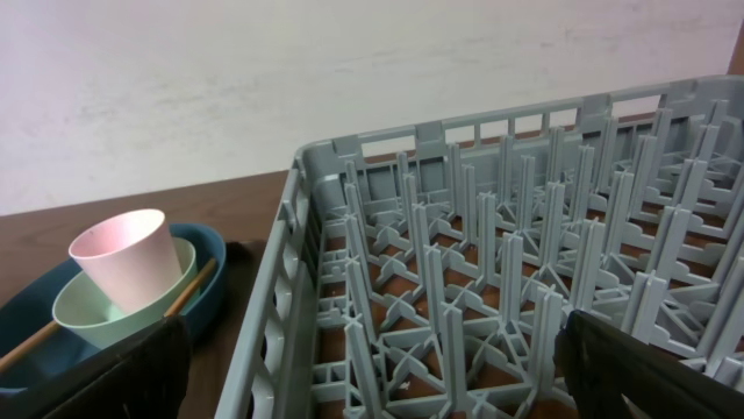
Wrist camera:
**Question:** A vertical line starts at the photo's centre and slides sideways. To cross the pink cup before reaching a side edge, which way should it slide, right or left?
**Answer:** Left.

**Question:** What sign is the pink cup's horizontal offset from centre if leftward counts as positive, positive or negative?
**Answer:** Positive.

